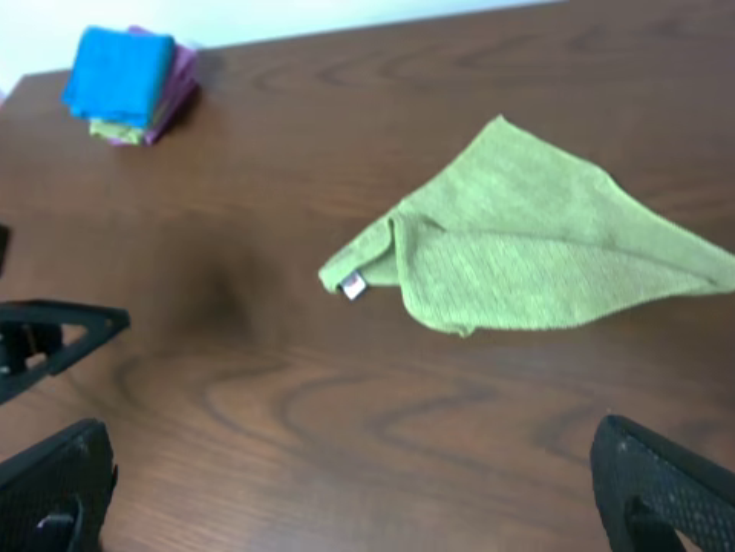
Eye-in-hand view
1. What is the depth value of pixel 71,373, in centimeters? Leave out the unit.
57.0
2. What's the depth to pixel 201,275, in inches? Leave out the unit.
23.2
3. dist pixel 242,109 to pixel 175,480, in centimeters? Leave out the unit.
51.5
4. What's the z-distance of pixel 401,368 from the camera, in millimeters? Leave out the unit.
462
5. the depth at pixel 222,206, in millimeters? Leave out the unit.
639
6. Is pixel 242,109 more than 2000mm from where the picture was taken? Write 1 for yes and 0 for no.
0
